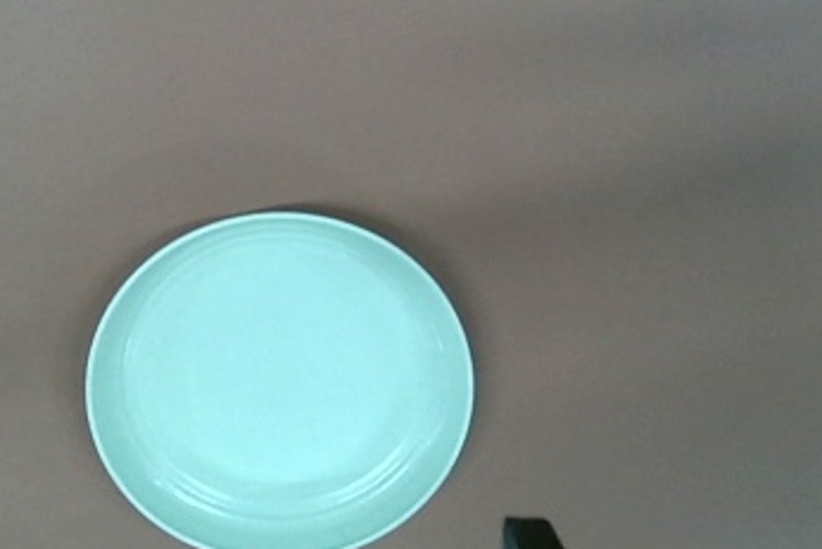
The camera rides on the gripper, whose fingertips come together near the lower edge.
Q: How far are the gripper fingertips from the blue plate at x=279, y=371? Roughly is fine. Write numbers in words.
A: Thirty-three centimetres
